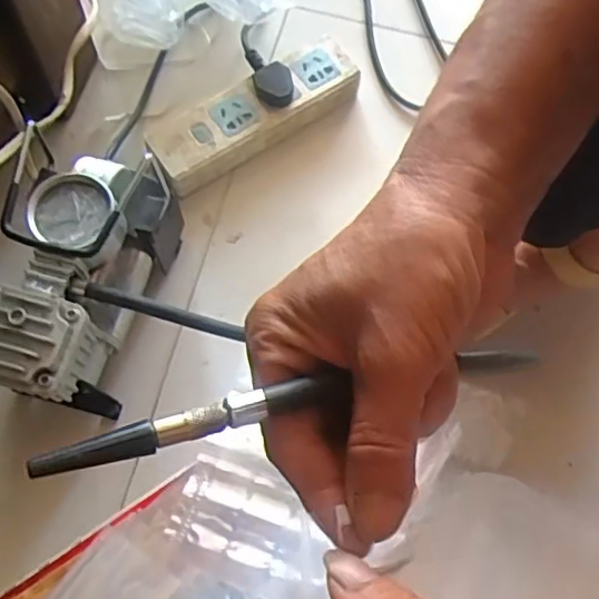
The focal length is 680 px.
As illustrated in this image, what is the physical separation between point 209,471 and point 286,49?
0.369 metres

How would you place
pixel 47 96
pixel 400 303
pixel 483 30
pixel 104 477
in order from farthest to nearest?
pixel 47 96
pixel 104 477
pixel 483 30
pixel 400 303

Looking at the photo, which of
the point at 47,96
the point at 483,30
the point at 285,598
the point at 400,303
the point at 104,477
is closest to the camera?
the point at 400,303

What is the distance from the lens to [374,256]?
217 millimetres

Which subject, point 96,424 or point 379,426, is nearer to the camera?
point 379,426

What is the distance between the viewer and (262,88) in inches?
22.37

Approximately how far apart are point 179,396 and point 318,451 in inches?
12.50

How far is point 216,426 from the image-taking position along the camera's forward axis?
0.707 ft

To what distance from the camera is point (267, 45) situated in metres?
0.634

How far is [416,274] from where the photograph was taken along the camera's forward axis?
212mm

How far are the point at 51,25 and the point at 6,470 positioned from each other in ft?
1.136

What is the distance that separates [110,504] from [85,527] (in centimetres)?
2.4

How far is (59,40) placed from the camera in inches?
21.62

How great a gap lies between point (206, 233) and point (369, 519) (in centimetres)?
38.5

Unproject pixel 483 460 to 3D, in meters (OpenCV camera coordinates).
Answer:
(0.140, 0.122, 0.513)

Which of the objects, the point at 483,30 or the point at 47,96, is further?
the point at 47,96

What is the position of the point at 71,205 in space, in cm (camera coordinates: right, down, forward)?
(-14.9, -6.1, 44.4)

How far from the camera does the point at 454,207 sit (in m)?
0.219

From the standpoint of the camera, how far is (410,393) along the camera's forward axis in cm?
21.4

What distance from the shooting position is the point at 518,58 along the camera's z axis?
0.227 metres

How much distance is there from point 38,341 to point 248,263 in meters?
0.205

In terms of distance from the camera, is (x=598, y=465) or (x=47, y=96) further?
(x=47, y=96)

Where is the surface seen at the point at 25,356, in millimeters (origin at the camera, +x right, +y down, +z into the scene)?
(-160, 34, 397)
